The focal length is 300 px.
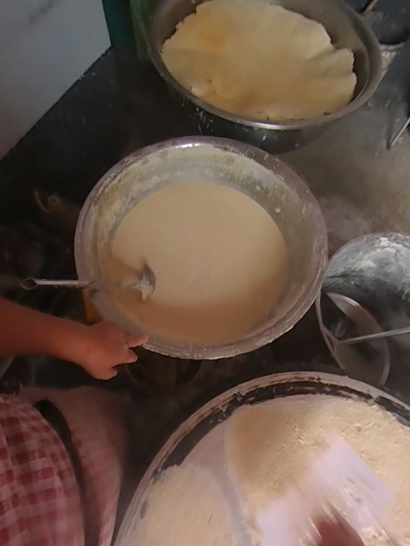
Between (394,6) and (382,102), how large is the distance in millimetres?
477

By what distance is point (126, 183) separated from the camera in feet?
2.537

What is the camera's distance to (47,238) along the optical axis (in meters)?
1.032

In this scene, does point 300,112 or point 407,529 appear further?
point 300,112

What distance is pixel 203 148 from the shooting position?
0.787 m

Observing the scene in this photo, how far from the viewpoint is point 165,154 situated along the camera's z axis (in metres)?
0.787

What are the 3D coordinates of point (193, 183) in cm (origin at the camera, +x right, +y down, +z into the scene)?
(-3.3, -25.7, 86.7)

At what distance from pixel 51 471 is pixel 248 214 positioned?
760 mm

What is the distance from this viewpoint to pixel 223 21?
0.960 metres

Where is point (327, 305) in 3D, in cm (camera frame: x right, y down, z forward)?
(54.7, 14.5, 134.4)

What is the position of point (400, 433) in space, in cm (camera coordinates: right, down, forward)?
(33.0, 27.1, 50.8)

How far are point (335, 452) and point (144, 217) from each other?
28.85 inches

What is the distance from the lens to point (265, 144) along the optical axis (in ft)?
2.808

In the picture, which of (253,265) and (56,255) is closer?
(253,265)

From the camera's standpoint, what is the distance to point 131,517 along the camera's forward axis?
448 millimetres

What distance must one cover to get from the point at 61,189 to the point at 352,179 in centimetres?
147.1

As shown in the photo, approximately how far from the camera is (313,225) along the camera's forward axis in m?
0.700

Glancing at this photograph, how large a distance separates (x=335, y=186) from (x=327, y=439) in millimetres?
1366

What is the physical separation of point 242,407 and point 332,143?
60.66 inches

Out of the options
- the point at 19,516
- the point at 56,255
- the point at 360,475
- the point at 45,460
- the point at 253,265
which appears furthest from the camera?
the point at 56,255

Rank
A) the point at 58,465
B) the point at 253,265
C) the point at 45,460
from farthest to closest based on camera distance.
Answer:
the point at 253,265 > the point at 58,465 > the point at 45,460

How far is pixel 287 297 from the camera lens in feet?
2.312

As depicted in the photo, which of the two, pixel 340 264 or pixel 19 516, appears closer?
pixel 19 516
